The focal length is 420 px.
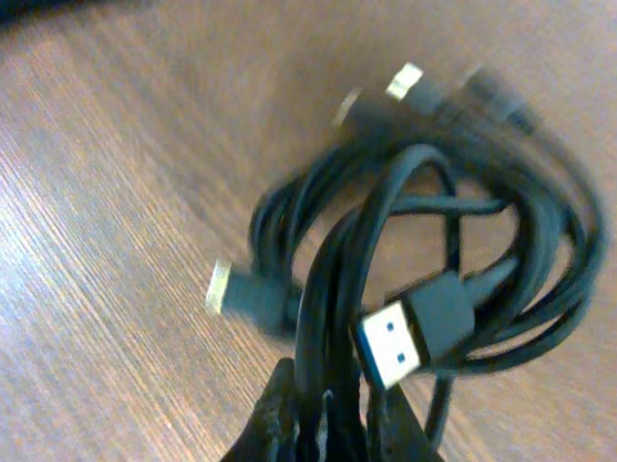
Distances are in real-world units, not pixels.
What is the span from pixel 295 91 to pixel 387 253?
102mm

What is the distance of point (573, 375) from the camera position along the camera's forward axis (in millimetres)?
195

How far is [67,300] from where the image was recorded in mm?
204

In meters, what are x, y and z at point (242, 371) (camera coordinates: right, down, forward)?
(-0.030, 0.065, 0.197)

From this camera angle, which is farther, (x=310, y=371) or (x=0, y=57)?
(x=0, y=57)

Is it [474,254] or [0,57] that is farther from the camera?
[0,57]

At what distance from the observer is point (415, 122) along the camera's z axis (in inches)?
8.79

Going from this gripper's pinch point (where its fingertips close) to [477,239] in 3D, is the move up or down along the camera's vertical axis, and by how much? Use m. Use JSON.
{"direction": "up", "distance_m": 0.030}

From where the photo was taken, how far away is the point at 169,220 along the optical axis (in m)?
0.213

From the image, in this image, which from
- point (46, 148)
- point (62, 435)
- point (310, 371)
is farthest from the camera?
point (46, 148)

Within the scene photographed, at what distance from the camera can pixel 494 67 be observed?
23.4 cm

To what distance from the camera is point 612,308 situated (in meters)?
0.203

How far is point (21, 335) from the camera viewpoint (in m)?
0.201

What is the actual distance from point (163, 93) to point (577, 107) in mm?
233

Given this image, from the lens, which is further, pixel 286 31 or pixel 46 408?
pixel 286 31

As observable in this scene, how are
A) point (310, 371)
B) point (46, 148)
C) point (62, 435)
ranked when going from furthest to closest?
point (46, 148)
point (62, 435)
point (310, 371)

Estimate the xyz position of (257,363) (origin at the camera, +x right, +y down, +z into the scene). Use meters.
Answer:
(-0.023, 0.062, 0.198)

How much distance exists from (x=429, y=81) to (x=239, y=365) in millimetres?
182

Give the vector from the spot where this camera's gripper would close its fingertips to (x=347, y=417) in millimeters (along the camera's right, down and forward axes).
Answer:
(-1, -1, -21)

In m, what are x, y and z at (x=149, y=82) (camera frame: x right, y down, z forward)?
(-0.084, -0.079, 0.230)

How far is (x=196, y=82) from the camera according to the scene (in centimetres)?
23.0

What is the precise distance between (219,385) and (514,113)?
8.31 inches

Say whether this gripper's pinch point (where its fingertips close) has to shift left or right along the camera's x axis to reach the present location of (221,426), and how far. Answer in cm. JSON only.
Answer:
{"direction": "left", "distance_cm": 4.7}

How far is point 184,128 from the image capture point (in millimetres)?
224

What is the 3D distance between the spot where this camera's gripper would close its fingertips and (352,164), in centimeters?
12.7

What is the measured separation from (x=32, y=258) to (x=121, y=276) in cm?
4.3

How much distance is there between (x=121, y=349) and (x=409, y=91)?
0.647 feet
